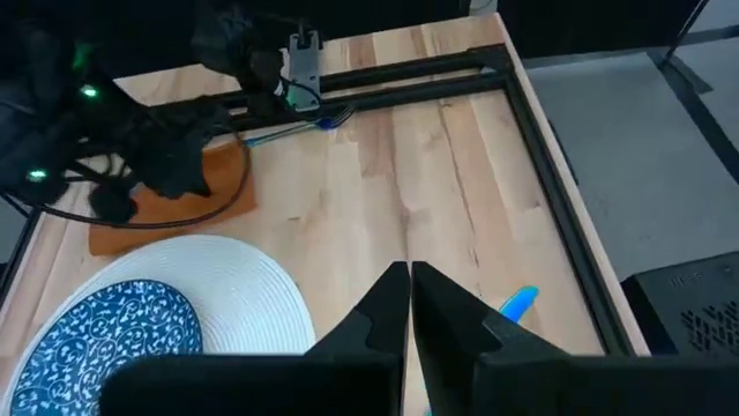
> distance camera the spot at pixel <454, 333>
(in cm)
Around 6.6 centimeters.
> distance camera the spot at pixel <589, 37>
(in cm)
Around 145.7 centimeters.
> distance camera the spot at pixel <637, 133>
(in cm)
Around 135.3 centimeters.
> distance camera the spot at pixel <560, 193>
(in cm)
Around 46.0 centimeters.
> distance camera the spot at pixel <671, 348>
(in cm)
Around 50.5 centimeters.
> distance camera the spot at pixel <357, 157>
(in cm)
Around 54.1 centimeters.
